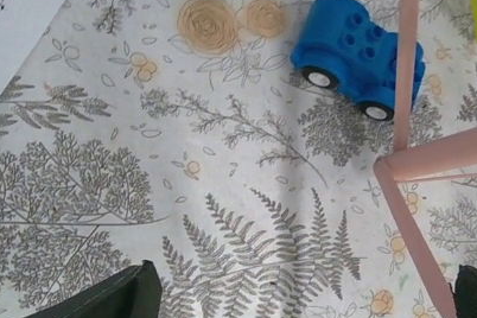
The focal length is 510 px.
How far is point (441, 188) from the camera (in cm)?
39.4
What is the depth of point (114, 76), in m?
0.300
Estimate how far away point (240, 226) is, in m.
0.324
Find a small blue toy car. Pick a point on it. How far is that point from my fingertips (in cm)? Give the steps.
Where the fingertips would meet: pixel (303, 270), depth ≈ 14.9 cm
Small blue toy car: pixel (344, 49), depth ≈ 32.3 cm
Forward = object depth - fingertip depth = 32.3 - 14.9 = 17.4 cm
Right of the fingertips ≈ 2.4 cm
Down from the fingertips ≈ -11.8 cm
Distance = sqrt(forward^2 + right^2 + down^2) = sqrt(17.4^2 + 2.4^2 + (-11.8)^2) = 21.2 cm
